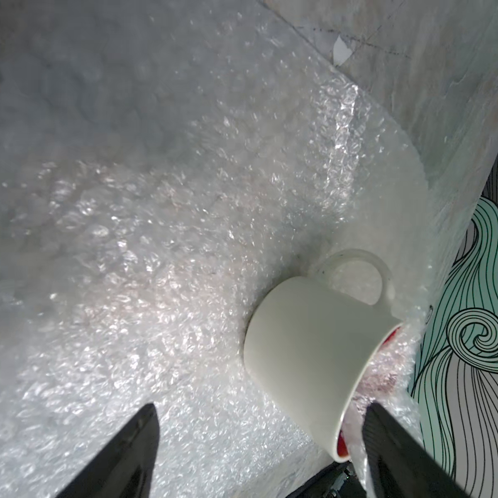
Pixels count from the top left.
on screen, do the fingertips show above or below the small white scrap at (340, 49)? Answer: Below
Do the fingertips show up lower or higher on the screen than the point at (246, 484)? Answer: Higher
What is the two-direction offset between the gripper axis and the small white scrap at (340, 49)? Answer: Right: 0.051m, up: 0.116m
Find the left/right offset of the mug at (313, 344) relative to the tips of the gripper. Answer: Right: 0.030m
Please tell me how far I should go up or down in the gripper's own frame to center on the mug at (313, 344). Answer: Down: 0.032m
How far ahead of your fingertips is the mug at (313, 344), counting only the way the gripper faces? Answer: Approx. 0.061m
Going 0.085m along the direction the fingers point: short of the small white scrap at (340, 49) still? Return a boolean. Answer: True
